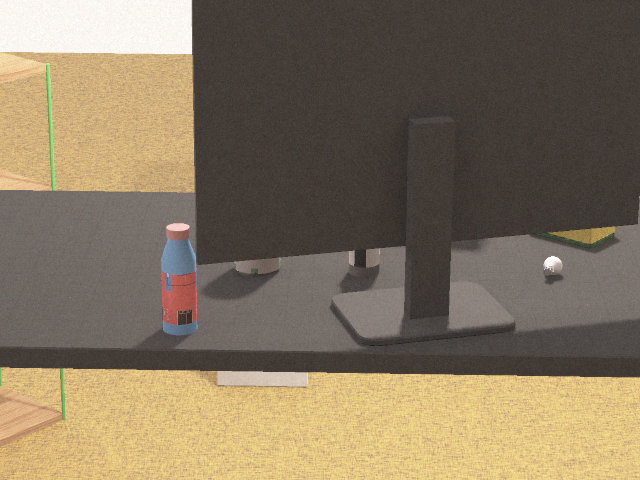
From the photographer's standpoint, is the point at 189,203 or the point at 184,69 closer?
the point at 189,203

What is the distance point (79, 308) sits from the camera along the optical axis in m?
2.433

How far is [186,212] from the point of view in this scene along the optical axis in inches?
110.66

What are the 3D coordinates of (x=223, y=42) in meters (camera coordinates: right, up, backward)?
(-0.119, 0.244, -2.208)

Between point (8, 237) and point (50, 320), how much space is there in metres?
0.342

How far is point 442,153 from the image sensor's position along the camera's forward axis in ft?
7.581

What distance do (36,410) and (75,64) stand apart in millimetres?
3118

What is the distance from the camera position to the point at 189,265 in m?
2.321

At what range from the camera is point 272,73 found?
2.239 m

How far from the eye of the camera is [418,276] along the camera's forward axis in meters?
2.361

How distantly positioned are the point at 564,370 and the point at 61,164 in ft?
11.710

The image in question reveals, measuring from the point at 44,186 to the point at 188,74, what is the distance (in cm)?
302.9

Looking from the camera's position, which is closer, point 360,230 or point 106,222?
point 360,230

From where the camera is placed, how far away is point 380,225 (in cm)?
235.0

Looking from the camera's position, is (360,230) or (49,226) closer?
(360,230)

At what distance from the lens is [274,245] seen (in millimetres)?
2318

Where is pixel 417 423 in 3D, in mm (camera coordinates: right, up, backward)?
(214, -402, -3919)
